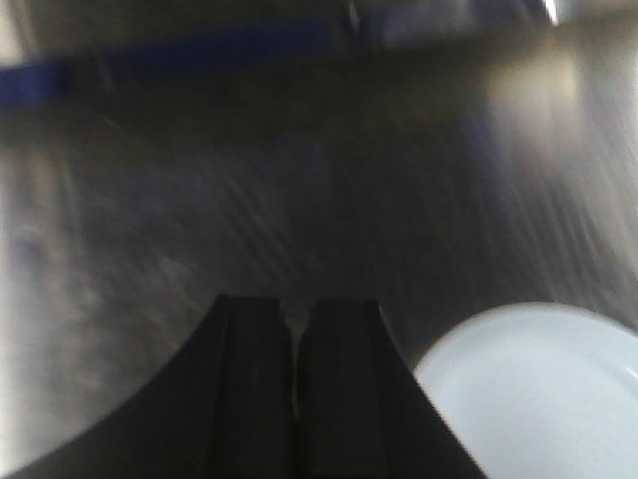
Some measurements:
For this image, determine the depth of the spot at pixel (20, 246).
Options: 21.5 inches | 7.9 inches | 13.0 inches
13.0 inches
From where this photo was taken, how far away is the spot at pixel (279, 215)?
Options: 6.6 inches | 14.0 inches | 62.8 inches | 29.6 inches
14.0 inches
Is the spot at pixel (576, 44) less than 27 inches away from where the picture was taken?
Options: Yes | No
Yes
